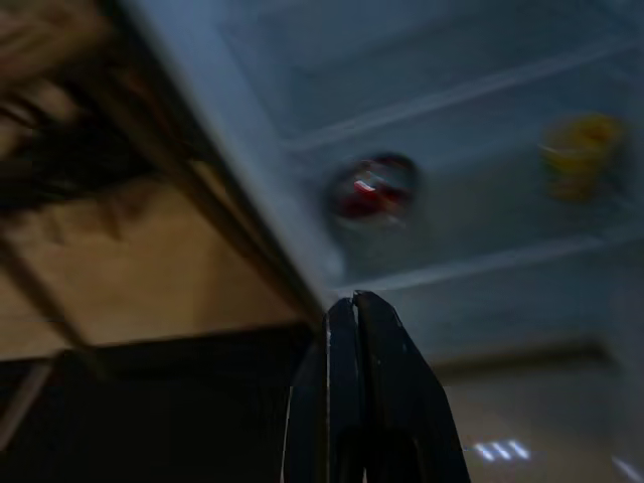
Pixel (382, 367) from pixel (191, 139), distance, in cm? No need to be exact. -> 41
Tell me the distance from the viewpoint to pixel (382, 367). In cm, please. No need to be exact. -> 7
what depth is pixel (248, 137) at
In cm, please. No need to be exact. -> 50
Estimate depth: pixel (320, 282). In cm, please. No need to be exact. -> 61
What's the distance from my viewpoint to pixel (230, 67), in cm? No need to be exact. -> 49
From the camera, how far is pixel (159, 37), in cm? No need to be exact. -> 37
